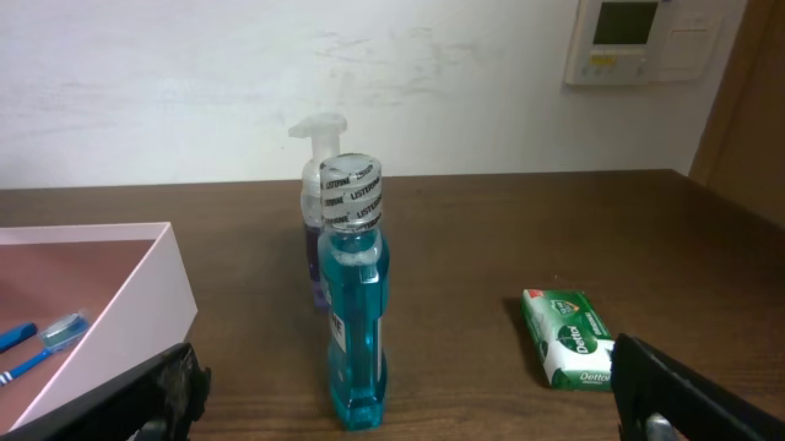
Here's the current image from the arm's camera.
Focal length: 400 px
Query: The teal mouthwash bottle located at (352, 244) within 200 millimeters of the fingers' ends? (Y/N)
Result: Y
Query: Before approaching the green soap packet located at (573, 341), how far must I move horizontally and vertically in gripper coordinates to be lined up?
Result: right by 134 millimeters / down by 130 millimeters
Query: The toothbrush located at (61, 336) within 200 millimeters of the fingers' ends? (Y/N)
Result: N
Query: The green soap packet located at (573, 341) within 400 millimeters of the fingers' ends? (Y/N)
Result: Y
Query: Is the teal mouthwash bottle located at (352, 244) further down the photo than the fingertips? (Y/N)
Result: N
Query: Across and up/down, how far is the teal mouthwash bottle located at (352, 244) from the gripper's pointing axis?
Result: left by 19 millimeters / down by 25 millimeters
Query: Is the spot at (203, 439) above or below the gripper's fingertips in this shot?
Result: below
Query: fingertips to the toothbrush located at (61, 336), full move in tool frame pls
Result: left by 262 millimeters / down by 144 millimeters / forward by 173 millimeters
